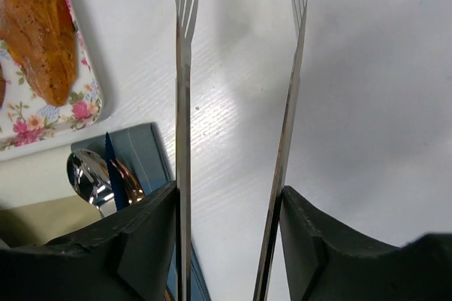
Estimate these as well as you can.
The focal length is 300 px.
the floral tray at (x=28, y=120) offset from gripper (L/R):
Left by 187 mm.
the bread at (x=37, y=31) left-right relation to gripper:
Left.
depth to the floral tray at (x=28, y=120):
265 mm.
